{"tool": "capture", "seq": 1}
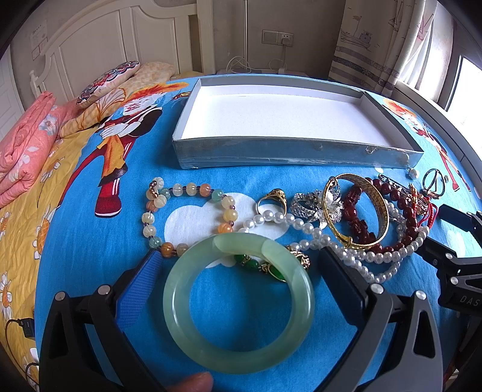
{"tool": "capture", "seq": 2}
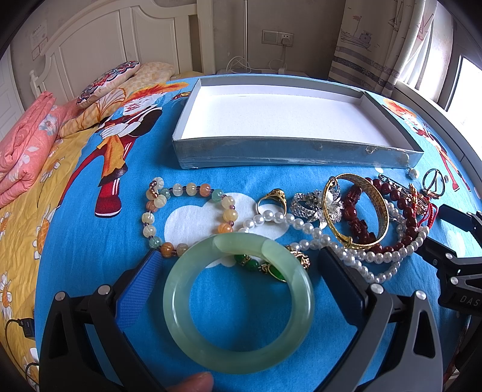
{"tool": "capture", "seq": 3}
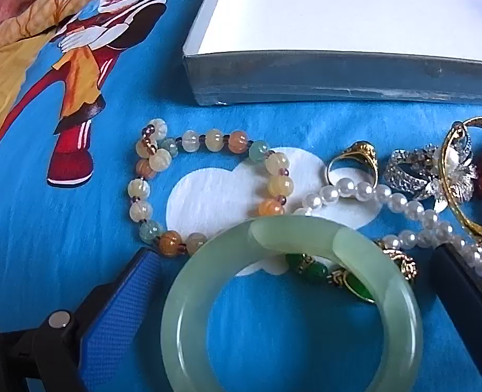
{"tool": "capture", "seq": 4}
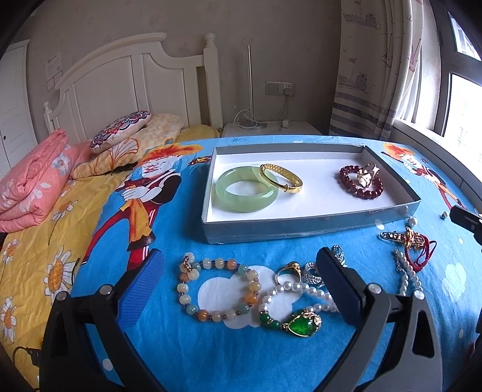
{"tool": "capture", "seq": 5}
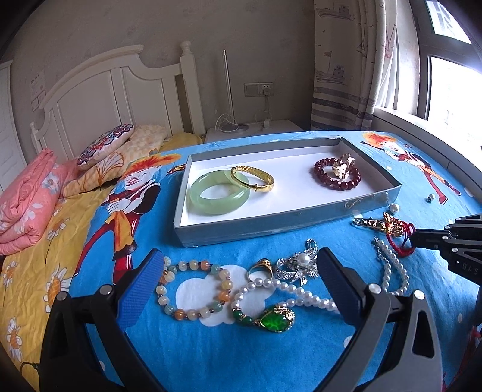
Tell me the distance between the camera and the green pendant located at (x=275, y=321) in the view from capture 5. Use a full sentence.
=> The z-distance from the camera to the green pendant located at (x=275, y=321) in the view from capture 5 is 4.5 in.
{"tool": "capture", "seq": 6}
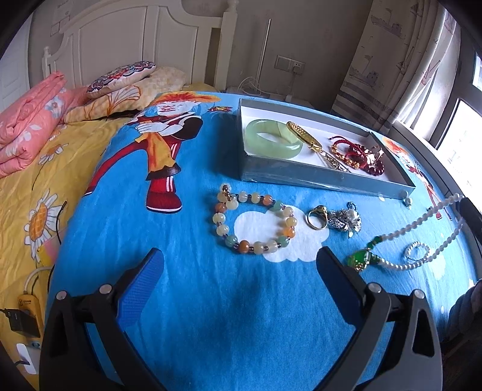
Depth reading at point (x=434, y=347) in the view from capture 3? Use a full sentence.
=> Measured from the camera, point (x=434, y=347) in the view from capture 3 is 3.5 in away.
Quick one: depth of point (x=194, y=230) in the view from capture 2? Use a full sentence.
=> Seen from the camera, point (x=194, y=230) in the view from capture 2 lies at a depth of 4.9 in.
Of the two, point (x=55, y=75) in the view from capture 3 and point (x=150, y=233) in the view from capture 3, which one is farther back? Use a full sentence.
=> Of point (x=55, y=75) in the view from capture 3 and point (x=150, y=233) in the view from capture 3, the one with the larger depth is point (x=55, y=75) in the view from capture 3.
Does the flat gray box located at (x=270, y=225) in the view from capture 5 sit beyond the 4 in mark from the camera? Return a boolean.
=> true
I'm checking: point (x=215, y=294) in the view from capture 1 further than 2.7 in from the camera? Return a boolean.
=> true
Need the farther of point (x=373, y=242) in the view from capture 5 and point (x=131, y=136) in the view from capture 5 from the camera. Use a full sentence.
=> Of point (x=373, y=242) in the view from capture 5 and point (x=131, y=136) in the view from capture 5, the more distant from the viewpoint is point (x=131, y=136) in the view from capture 5.
